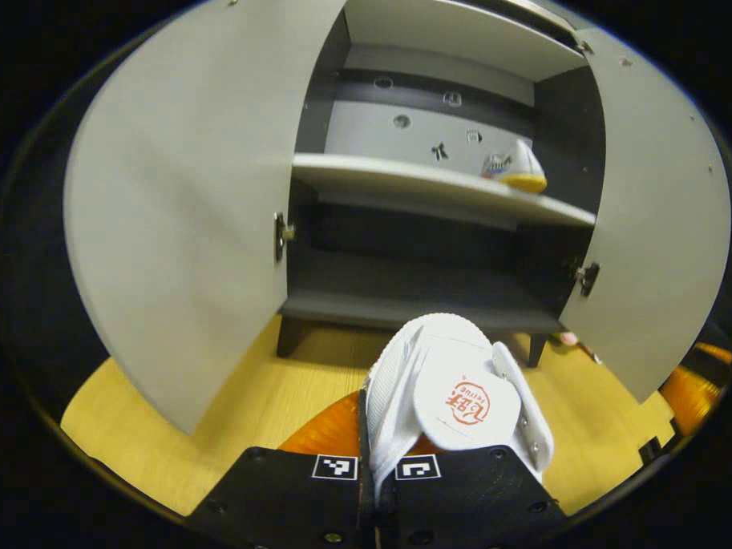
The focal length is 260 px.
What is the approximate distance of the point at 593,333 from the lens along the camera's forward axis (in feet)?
0.852

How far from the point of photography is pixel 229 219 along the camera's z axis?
0.604 ft

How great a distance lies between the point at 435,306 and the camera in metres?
0.374

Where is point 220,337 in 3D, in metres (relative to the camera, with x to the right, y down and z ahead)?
(-0.124, 0.058, 0.185)

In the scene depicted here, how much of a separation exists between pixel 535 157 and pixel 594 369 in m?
0.581

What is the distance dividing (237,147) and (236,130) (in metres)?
0.017

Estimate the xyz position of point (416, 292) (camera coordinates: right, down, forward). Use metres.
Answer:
(0.084, 0.033, 0.419)

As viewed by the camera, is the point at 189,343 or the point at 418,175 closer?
the point at 189,343

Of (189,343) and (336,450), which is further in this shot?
(189,343)

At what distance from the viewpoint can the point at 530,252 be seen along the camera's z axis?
47.5 centimetres

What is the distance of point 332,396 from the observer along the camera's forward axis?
13.14 inches

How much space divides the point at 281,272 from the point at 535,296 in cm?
46.9

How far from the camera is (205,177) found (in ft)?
0.455

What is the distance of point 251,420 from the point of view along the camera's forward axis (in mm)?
267

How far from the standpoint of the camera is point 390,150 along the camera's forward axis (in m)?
0.482

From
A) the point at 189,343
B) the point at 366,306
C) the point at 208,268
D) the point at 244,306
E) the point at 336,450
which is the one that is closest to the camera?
the point at 336,450

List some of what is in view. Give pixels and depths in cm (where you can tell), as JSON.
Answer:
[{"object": "white shoe", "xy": [445, 389]}, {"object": "shelved shoe", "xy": [513, 168], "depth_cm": 26.4}, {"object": "open shoe cabinet", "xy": [436, 228], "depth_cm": 55.3}]

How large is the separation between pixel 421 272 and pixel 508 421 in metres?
0.437
